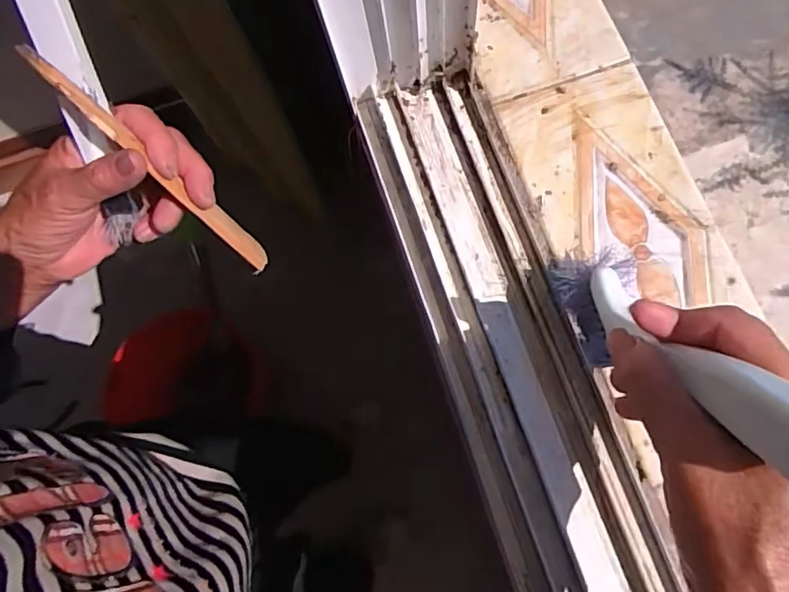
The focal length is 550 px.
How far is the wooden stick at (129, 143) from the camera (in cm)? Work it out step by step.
Edge pixels: (16, 46), (266, 266)
Real size ≈ 17.9 cm
Size in pixels = √((266 - 16)² + (266 - 46)²) = 333 px
Distance = focal length × real size / size in pixels = 550 × 17.9 / 333 = 29.6 cm
